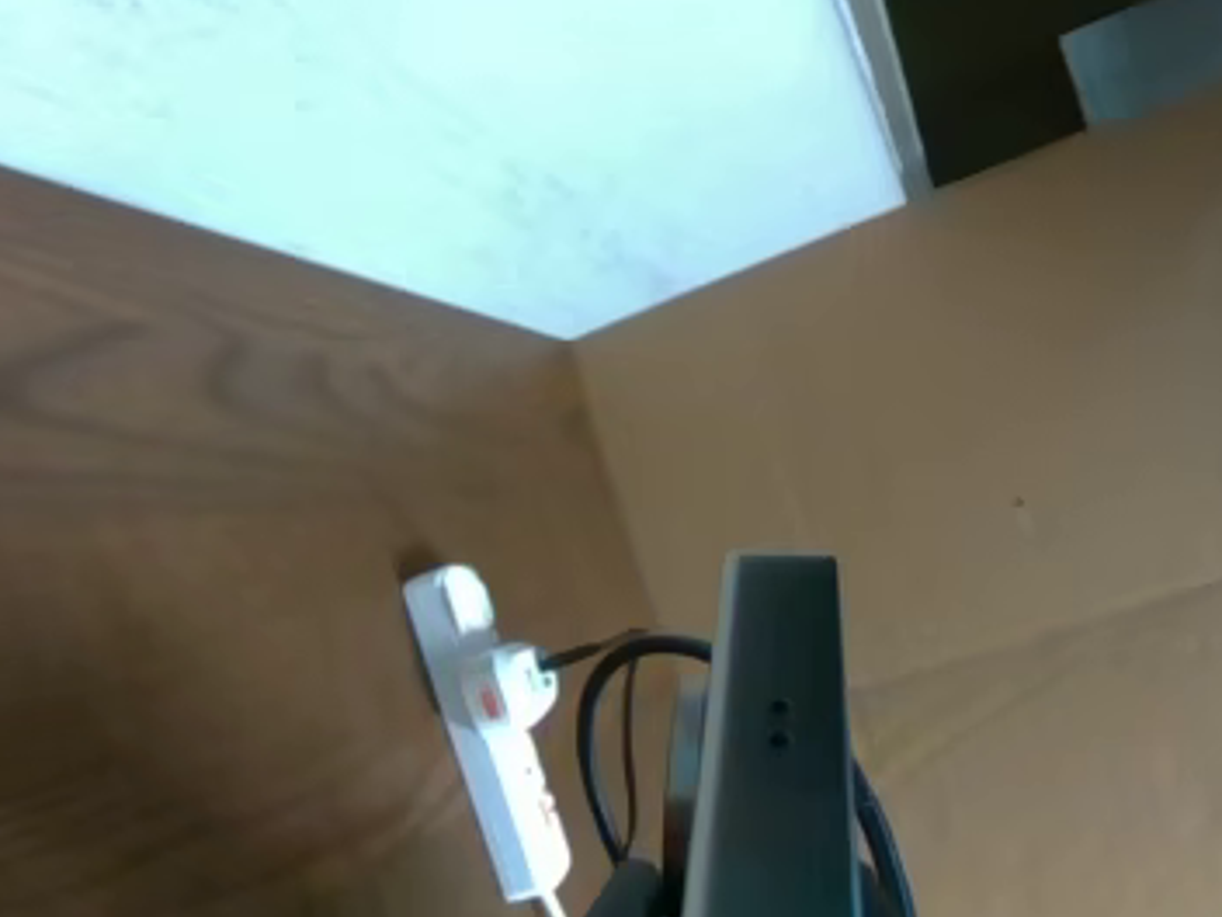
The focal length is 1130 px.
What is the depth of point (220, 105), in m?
0.496
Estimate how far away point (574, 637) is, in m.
0.914
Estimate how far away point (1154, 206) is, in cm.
96.6
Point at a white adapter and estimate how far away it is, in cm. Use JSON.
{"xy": [487, 679], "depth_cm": 66.1}
